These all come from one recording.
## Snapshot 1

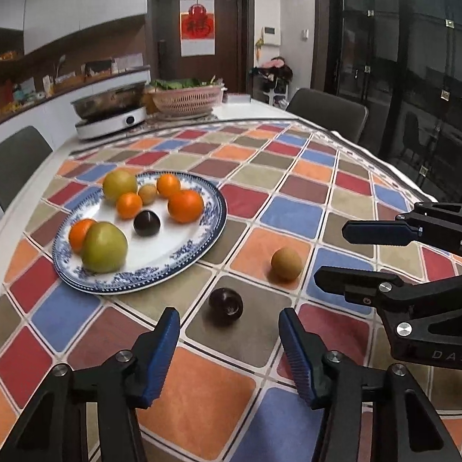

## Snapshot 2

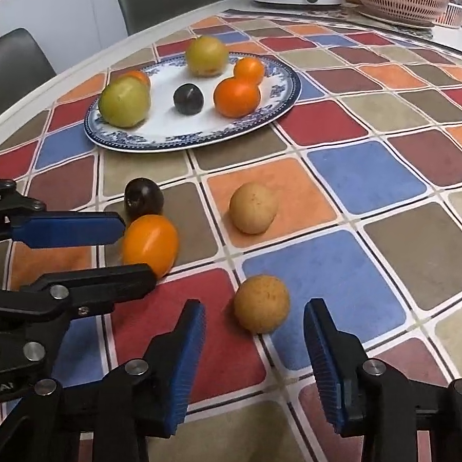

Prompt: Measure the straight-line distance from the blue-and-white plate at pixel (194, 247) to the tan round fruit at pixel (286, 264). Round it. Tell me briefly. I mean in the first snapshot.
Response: Close to 8 centimetres.

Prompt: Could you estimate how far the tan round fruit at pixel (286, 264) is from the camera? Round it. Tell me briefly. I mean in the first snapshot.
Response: Looks like 19 centimetres.

